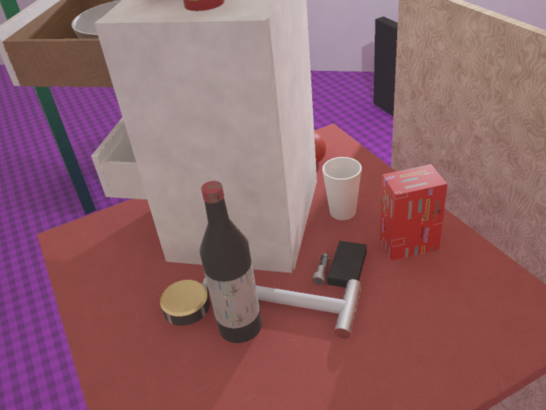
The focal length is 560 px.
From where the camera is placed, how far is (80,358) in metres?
0.941

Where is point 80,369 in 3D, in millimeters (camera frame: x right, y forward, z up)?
(-322, 923, -274)

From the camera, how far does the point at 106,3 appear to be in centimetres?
102.1

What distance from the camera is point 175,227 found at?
103.9 cm

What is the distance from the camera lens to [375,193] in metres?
1.212

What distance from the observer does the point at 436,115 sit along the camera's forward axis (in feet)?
4.573

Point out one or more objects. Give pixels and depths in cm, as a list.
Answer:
- bottle (228, 270): 82.7 cm
- box (347, 263): 102.6 cm
- cup (342, 188): 109.1 cm
- hammer (318, 303): 95.7 cm

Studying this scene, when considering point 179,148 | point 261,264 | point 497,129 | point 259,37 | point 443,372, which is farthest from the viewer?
point 497,129

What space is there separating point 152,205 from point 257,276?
23.6 cm

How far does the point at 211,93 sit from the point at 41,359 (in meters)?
1.690

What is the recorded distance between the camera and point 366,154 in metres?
1.329

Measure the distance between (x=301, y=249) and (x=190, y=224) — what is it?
226 mm

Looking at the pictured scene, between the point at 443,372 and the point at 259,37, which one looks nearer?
the point at 259,37

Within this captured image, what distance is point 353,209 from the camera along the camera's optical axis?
114.2 centimetres

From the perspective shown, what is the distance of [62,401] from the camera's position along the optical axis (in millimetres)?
1970

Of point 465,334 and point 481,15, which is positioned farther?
point 481,15

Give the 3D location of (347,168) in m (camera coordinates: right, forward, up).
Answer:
(0.152, 1.142, 0.074)

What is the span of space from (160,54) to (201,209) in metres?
0.293
